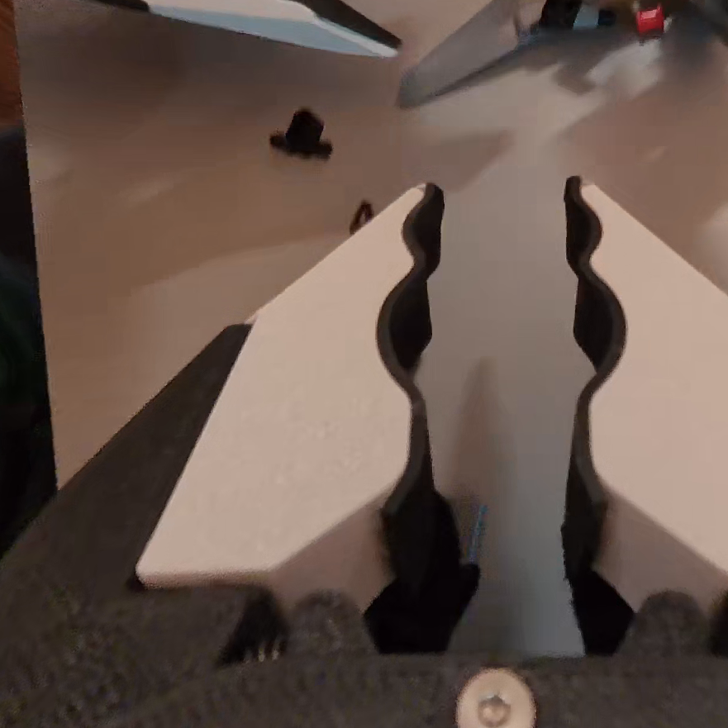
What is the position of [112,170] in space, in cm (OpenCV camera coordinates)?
(-9.2, -7.6, 26.8)

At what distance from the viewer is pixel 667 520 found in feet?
0.217

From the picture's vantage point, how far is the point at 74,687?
0.066m

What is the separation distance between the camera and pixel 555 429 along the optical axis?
16.9cm

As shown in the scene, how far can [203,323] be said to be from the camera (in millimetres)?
229

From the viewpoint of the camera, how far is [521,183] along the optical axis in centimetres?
19.0

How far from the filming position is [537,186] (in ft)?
0.613

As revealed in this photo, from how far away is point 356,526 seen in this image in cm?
7.2

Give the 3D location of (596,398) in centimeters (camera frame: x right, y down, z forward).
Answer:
(2.9, 0.4, 8.0)

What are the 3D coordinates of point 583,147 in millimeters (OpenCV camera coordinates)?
(65, -65, 182)

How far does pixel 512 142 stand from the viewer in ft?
0.635

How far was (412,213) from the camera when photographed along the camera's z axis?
116mm
